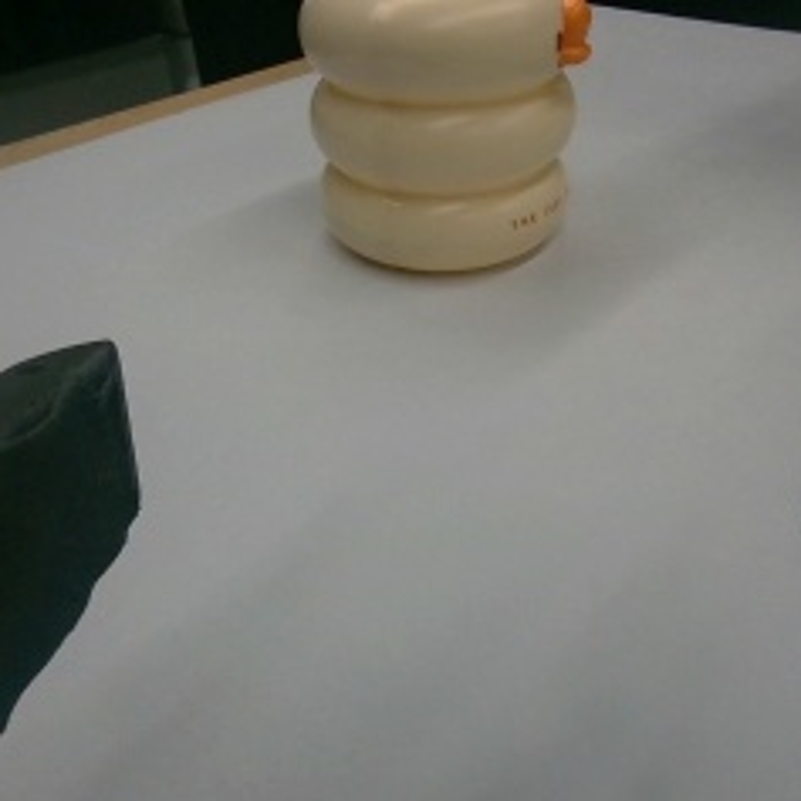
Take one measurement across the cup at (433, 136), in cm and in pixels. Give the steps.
Physical size ≈ 9.4 cm
Opposite edges: (316, 136), (569, 136)
Size in the image = 569 - 316 = 253 px
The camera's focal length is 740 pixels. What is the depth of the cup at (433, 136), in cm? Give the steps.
Distance = focal length * physical size / size in the image = 740 * 9.4 / 253 = 27.5 cm
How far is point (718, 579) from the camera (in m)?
0.177
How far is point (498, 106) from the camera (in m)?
0.254
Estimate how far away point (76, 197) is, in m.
0.371
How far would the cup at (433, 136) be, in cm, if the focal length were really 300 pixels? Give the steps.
Distance = focal length * physical size / size in the image = 300 * 9.4 / 253 = 11.1 cm
